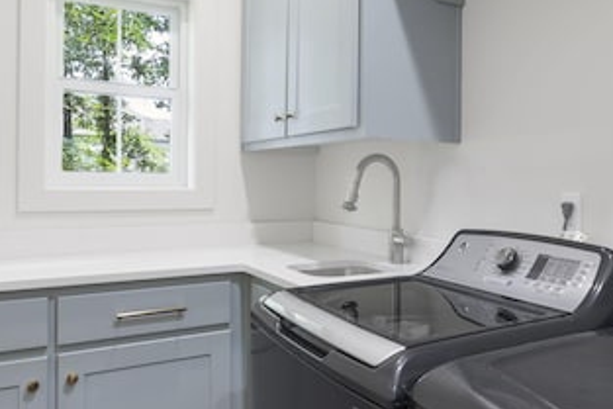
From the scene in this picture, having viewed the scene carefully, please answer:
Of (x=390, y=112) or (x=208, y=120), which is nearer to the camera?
(x=390, y=112)

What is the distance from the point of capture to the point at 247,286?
2.15m

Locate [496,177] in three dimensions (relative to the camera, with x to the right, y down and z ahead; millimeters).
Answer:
(579, -83, 1733)

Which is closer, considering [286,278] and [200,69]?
[286,278]

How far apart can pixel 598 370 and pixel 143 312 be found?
4.99 feet

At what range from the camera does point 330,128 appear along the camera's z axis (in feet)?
6.29

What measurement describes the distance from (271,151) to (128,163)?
616 mm

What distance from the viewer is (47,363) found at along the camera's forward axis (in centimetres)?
192

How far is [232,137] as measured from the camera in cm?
274

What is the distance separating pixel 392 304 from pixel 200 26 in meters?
1.78

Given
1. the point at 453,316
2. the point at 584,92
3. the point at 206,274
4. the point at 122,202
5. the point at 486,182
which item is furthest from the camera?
the point at 122,202

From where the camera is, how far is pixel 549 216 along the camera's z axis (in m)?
1.54

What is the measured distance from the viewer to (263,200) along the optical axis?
281cm

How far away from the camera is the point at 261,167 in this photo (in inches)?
110

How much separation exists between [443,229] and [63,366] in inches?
49.2

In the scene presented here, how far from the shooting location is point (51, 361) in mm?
1922

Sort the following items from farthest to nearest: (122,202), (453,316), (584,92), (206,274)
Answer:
(122,202)
(206,274)
(584,92)
(453,316)

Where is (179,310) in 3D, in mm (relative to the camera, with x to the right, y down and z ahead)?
(-405, 346, 2065)

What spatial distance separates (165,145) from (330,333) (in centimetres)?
179

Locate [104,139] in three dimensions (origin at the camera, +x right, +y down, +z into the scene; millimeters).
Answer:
(-830, -278, 2646)

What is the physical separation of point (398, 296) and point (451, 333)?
1.19ft

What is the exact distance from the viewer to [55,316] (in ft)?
6.31

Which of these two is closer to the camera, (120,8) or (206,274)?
(206,274)
